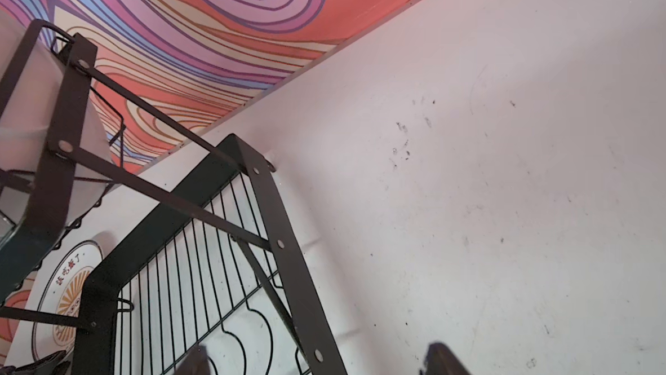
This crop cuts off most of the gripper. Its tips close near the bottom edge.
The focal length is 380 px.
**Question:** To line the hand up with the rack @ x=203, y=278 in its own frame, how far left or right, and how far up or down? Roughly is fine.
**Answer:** 12 cm left, 22 cm down

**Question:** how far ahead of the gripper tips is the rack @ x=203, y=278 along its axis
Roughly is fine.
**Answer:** about 26 cm

